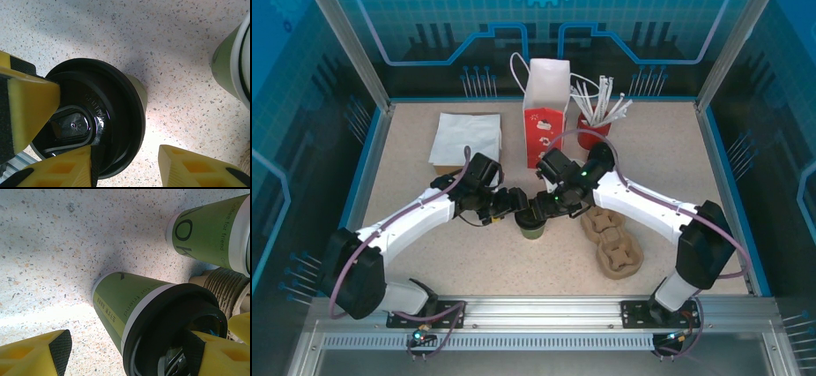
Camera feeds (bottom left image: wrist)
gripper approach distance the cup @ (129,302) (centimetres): 2.6
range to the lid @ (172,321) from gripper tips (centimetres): 2.9
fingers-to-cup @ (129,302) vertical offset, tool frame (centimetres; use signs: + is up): 0.9
